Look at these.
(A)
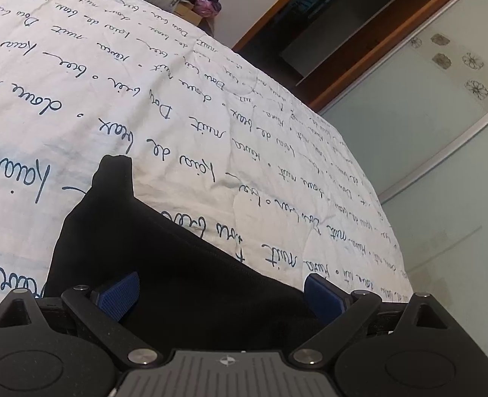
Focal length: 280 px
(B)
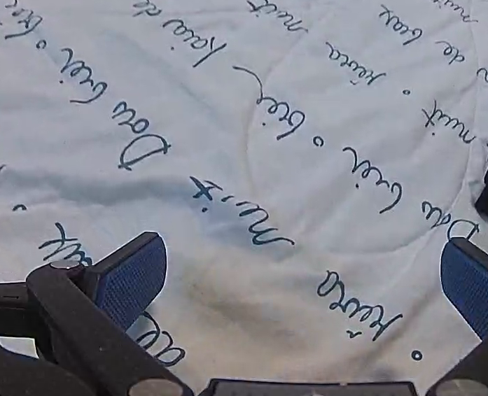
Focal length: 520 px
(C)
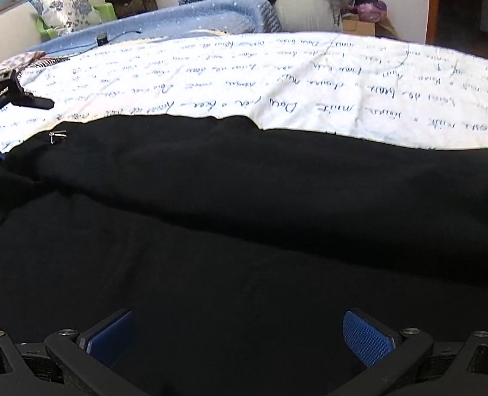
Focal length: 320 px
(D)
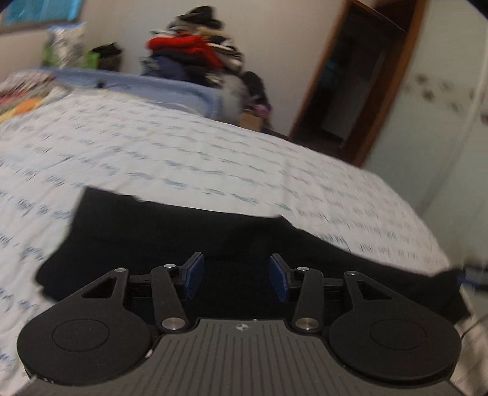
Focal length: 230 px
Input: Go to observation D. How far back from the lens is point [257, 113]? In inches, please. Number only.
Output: 84.8
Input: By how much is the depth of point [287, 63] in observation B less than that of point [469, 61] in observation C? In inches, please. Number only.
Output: 7.6
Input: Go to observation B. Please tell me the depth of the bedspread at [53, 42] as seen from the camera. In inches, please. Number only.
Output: 9.9
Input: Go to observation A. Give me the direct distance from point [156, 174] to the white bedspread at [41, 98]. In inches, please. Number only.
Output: 4.2
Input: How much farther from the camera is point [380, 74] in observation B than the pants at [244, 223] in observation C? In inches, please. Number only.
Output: 2.4
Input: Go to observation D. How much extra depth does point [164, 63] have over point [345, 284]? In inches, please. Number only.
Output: 56.3
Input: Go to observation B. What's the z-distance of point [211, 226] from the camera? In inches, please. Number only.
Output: 7.9
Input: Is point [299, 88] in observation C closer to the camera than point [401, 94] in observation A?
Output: yes
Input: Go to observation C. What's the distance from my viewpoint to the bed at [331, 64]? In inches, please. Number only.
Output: 18.1
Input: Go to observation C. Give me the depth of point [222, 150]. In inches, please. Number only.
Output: 10.8
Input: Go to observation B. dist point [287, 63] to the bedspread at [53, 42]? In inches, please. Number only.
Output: 5.0
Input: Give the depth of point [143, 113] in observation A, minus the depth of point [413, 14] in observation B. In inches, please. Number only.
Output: -4.5
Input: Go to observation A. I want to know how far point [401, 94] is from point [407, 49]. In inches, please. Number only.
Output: 13.1
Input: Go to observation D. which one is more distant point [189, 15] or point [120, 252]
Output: point [189, 15]
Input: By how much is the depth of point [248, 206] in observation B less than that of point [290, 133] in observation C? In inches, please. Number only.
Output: 3.8
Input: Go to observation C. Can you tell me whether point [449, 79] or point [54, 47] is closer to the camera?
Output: point [449, 79]
